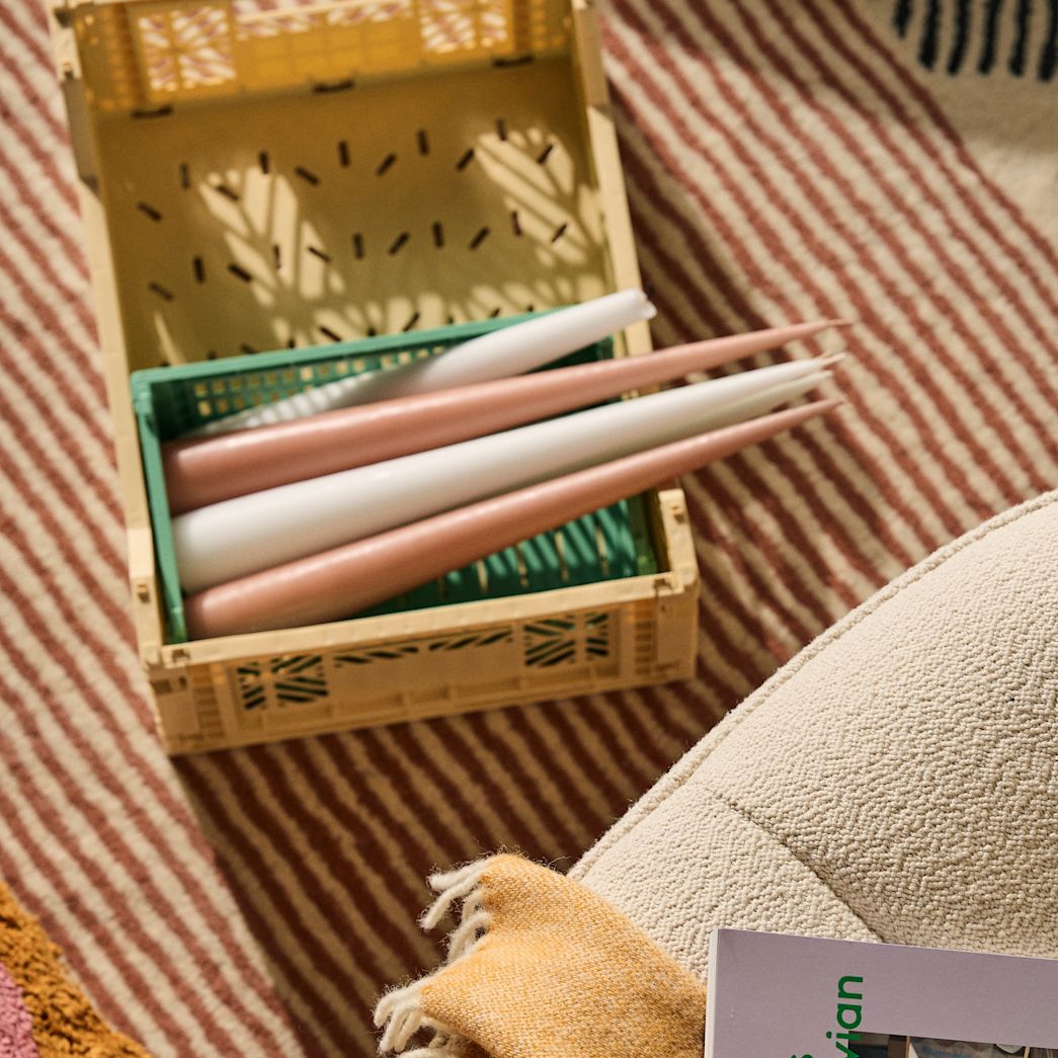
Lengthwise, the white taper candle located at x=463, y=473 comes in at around 0.31 m.
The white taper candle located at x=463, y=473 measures 0.03 m across.
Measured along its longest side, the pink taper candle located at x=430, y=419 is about 0.32 m.
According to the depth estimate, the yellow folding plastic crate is 1.36 m from the camera.
